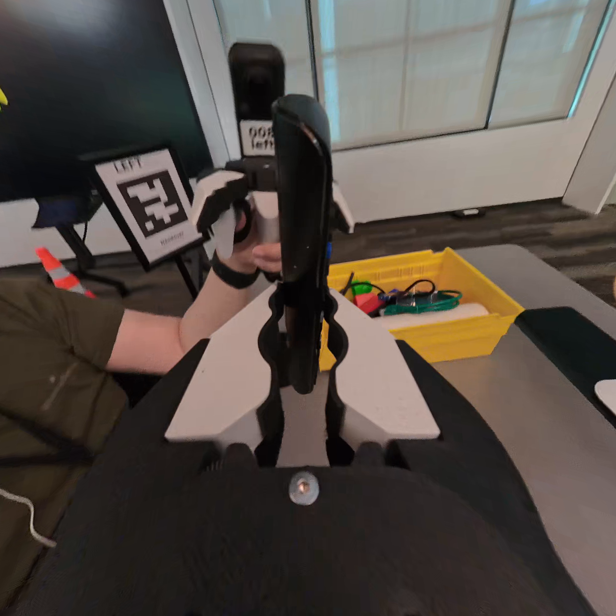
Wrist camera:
[INFO] depth at the spot at pixel (251, 29): 2.06 m
[INFO] est. distance the spot at pixel (540, 240) to the spot at pixel (251, 29): 2.90 m
[INFO] camera-to-spot at pixel (30, 204) distance: 2.53 m
[INFO] nearest pick (the spot at pixel (216, 502), the spot at pixel (596, 430)): the spot at pixel (216, 502)
